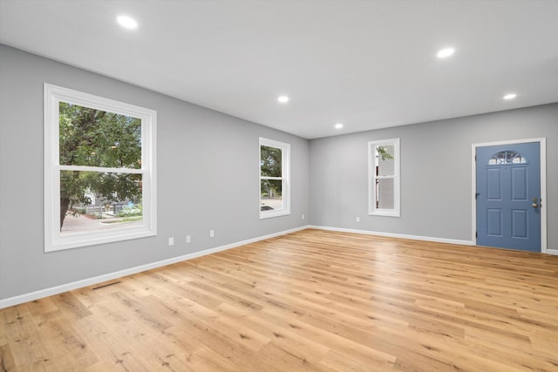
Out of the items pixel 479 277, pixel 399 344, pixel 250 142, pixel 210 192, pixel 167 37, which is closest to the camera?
pixel 399 344

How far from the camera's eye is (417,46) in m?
2.63

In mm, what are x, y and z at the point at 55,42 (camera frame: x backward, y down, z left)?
(-2535, -1463, 2274)

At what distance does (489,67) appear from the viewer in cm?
309

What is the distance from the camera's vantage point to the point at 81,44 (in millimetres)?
2588

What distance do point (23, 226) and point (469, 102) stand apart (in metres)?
6.57

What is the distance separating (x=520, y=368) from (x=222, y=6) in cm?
341

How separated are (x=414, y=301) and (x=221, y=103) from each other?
13.2ft

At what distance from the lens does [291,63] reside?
9.80 feet

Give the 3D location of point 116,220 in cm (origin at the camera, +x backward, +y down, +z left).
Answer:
(-354, 49, 231)

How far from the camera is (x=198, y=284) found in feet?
10.3

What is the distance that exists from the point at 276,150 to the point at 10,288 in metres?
5.25

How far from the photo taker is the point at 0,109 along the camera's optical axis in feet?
8.36

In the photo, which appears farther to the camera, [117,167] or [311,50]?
[117,167]

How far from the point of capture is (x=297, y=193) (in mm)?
7051

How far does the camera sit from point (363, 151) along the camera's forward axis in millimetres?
6465

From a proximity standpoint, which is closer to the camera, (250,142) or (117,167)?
(117,167)

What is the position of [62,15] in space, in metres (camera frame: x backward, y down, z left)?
(-2.15, -1.47, 1.87)

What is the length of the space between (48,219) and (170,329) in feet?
6.55

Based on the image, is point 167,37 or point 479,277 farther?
point 479,277

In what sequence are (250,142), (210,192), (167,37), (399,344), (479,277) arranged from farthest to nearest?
(250,142), (210,192), (479,277), (167,37), (399,344)

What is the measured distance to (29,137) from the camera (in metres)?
2.72

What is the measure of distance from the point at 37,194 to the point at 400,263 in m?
4.88
